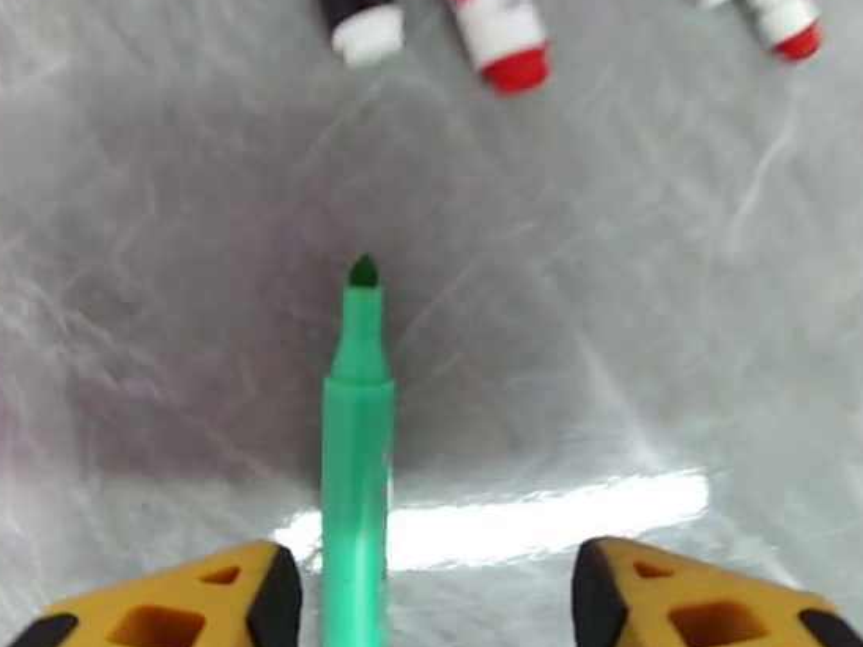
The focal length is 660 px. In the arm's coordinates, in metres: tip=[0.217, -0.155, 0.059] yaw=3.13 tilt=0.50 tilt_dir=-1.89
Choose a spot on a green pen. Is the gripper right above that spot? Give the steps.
Green pen: pixel (358, 397)
Where the gripper would land: (411, 455)
Error right in the image ≈ -0.012 m
Error up in the image ≈ 0.017 m
Image right, in the arm's axes = (cos(yaw), sin(yaw)) = (cos(3.13), sin(3.13)) = (-1.000, 0.012)
Image up, in the arm's axes = (-sin(yaw), cos(yaw)) = (-0.012, -1.000)
Move = error right × image right + error up × image up = -0.012 × (-1.000, 0.012) + 0.017 × (-0.012, -1.000) = (0.012, -0.017) m
New position = tip + move = (0.217, -0.155) + (0.012, -0.017) = (0.229, -0.172) m
Distance to move = √(0.012² + (-0.017)²) = 0.021 m
Lined up (within 0.02 m)? 0.021 ≥ 0.02, so no
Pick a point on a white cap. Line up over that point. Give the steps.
White cap: pixel (370, 35)
Where the gripper would land: (411, 455)
Error right in the image ≈ -0.010 m
Error up in the image ≈ 0.090 m
Image right, in the arm's axes = (cos(yaw), sin(yaw)) = (cos(3.13), sin(3.13)) = (-1.000, 0.012)
Image up, in the arm's axes = (-sin(yaw), cos(yaw)) = (-0.012, -1.000)
Move = error right × image right + error up × image up = -0.010 × (-1.000, 0.012) + 0.090 × (-0.012, -1.000) = (0.009, -0.090) m
New position = tip + move = (0.217, -0.155) + (0.009, -0.090) = (0.226, -0.245) m
Distance to move = √(0.009² + (-0.090)²) = 0.090 m
Lined up before the move (within 0.02 m)? 0.090 ≥ 0.02, so no
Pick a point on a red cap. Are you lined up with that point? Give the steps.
Red cap: pixel (520, 71)
Where the gripper would land: (411, 455)
Error right in the image ≈ 0.022 m
Error up in the image ≈ 0.084 m
Image right, in the arm's axes = (cos(yaw), sin(yaw)) = (cos(3.13), sin(3.13)) = (-1.000, 0.012)
Image up, in the arm's axes = (-sin(yaw), cos(yaw)) = (-0.012, -1.000)
Move = error right × image right + error up × image up = 0.022 × (-1.000, 0.012) + 0.084 × (-0.012, -1.000) = (-0.023, -0.084) m
New position = tip + move = (0.217, -0.155) + (-0.023, -0.084) = (0.194, -0.239) m
Distance to move = √((-0.023)² + (-0.084)²) = 0.087 m
Lined up (within 0.02 m)? 0.087 ≥ 0.02, so no
